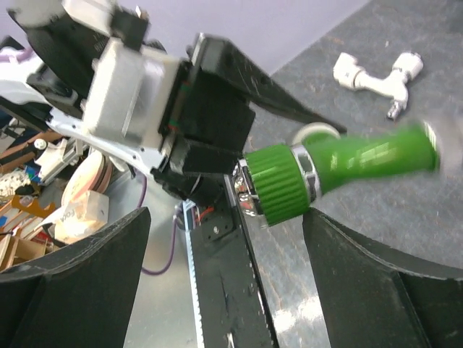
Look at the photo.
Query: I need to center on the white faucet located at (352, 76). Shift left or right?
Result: right
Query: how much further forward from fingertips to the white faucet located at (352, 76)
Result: 0.358 metres
